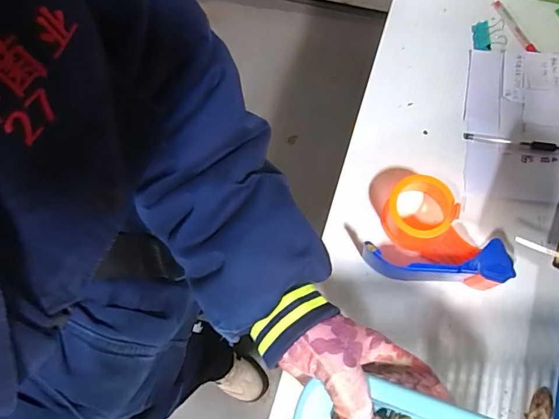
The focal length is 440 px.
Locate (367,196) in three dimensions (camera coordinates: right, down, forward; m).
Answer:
(0.115, -0.018, 0.547)

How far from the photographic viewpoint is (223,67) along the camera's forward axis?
0.33 metres

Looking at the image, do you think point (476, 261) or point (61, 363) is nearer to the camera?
point (61, 363)

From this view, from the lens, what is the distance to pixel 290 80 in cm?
163.9

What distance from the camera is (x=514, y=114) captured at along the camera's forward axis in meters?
0.53

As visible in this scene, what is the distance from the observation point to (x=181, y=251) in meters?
0.34

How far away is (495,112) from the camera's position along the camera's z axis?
1.742 ft

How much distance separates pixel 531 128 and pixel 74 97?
531mm

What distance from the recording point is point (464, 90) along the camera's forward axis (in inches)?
21.71

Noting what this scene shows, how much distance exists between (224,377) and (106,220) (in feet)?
3.45

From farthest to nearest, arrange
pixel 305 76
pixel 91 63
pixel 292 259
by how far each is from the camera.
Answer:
pixel 305 76 → pixel 292 259 → pixel 91 63

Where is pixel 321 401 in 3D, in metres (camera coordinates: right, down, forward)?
(0.034, 0.138, 0.333)

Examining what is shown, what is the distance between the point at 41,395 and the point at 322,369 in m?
0.18

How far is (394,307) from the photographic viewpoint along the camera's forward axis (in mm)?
505

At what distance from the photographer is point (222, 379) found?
119.8cm

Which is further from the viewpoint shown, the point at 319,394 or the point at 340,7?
the point at 340,7

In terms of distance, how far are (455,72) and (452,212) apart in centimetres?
22.9

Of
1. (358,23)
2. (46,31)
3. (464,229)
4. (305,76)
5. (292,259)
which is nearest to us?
(46,31)

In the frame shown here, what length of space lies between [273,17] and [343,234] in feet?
4.18

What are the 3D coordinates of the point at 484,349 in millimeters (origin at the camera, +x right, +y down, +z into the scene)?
(231, 155, 476)

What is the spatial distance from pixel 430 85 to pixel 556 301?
0.31m

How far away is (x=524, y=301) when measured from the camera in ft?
1.57

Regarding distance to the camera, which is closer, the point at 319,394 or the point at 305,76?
the point at 319,394
